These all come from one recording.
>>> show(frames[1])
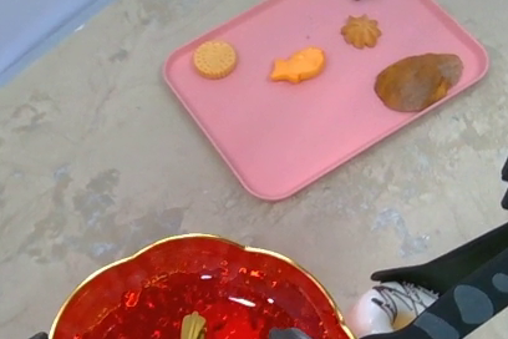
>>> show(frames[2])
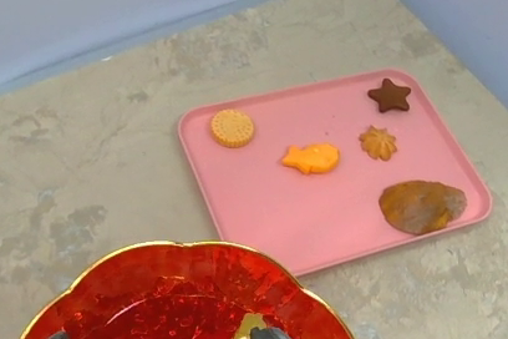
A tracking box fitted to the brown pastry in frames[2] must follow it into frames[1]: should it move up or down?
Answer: Up.
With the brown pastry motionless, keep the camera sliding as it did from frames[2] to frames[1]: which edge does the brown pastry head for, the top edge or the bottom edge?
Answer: The top edge.
